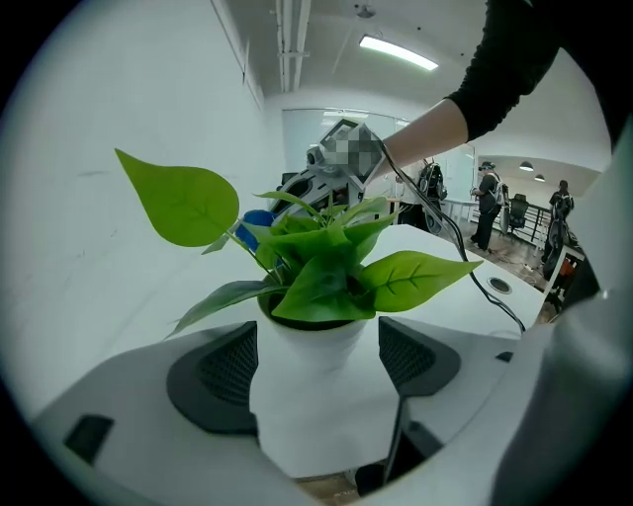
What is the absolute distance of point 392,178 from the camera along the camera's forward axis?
2.430 metres

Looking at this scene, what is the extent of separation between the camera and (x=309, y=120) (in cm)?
190.9

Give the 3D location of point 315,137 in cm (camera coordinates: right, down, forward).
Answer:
(-5.4, -181.7, 204.2)

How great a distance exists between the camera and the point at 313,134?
6.619 feet

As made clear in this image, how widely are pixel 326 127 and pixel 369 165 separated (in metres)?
2.596

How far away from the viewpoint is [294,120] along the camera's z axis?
187.3 cm

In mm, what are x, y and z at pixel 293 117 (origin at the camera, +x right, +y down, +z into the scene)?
(-393, -2110, 1851)

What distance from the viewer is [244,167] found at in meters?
1.024

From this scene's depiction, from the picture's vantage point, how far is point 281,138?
1959 mm

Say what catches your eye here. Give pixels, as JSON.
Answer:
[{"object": "plain white pot", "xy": [315, 343]}]

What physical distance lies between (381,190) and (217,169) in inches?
102.94

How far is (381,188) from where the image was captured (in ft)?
8.157

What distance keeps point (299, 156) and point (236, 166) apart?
5.221 feet

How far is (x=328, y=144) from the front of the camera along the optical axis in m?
0.195

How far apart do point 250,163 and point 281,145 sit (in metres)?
1.181
